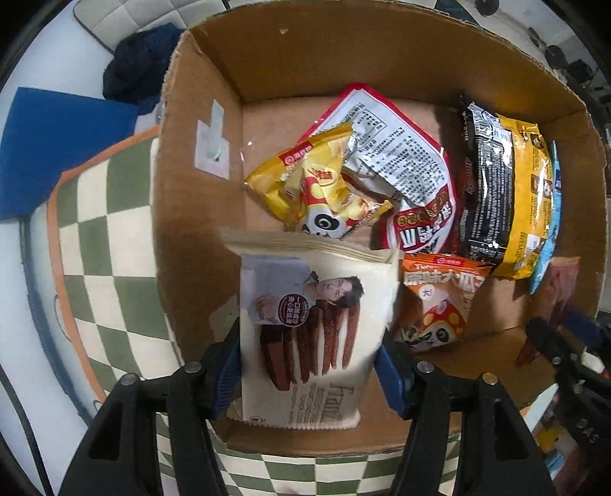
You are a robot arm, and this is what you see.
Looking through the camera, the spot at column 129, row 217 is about 8.3 in away.
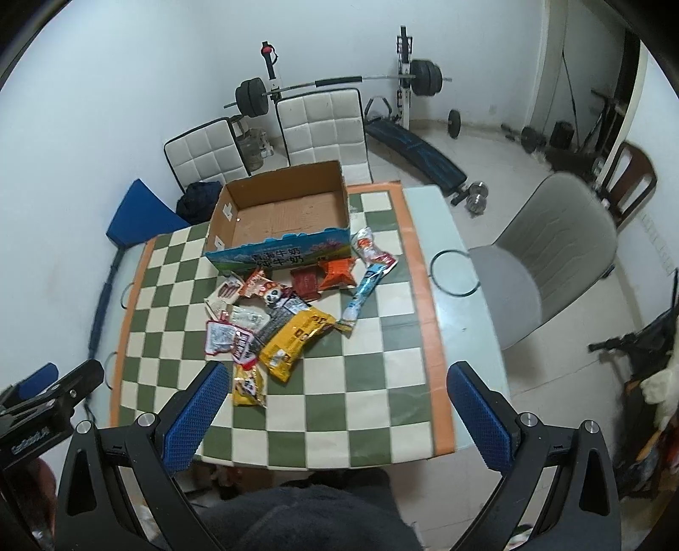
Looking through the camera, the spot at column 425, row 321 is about 21.4 in away.
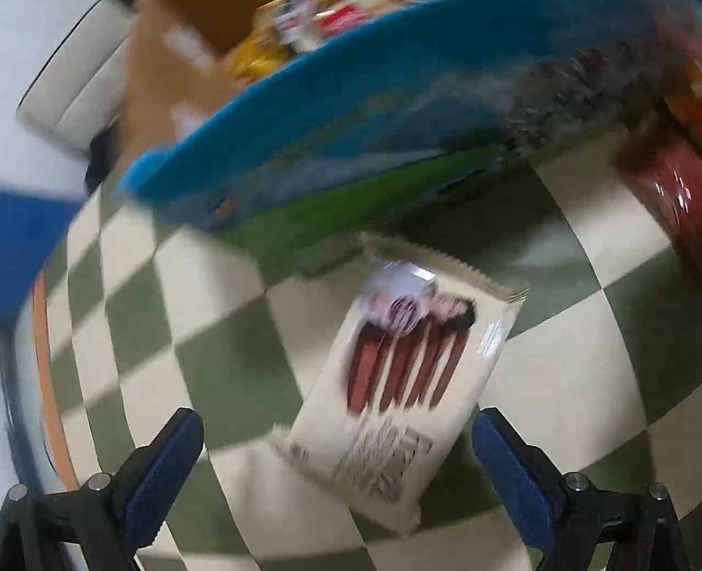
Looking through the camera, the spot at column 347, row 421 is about 6.0 in away.
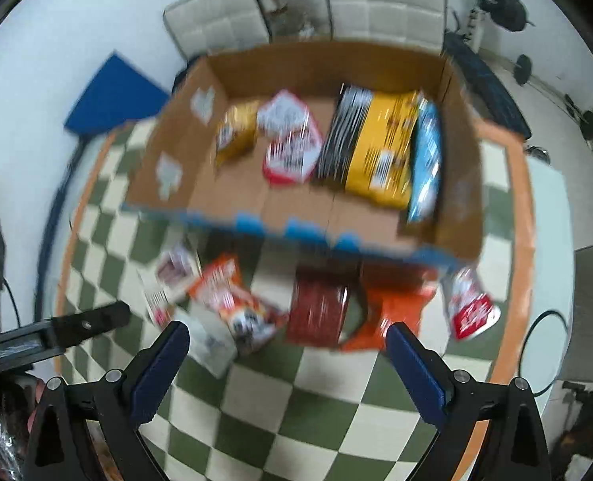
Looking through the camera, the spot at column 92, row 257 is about 14.5 in away.
